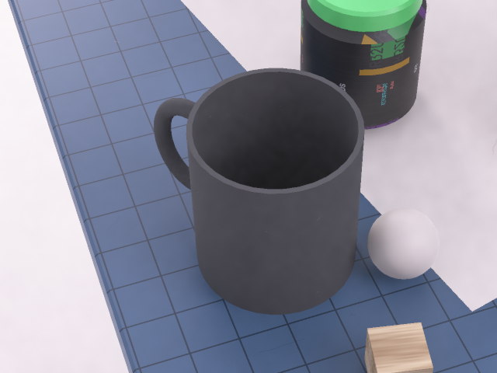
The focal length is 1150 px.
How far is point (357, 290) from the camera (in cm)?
64.5
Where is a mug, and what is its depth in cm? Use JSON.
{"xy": [270, 151], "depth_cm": 66.6}
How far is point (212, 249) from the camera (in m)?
0.617
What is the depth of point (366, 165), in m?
0.709
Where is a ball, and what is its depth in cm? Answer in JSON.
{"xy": [403, 243], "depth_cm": 62.1}
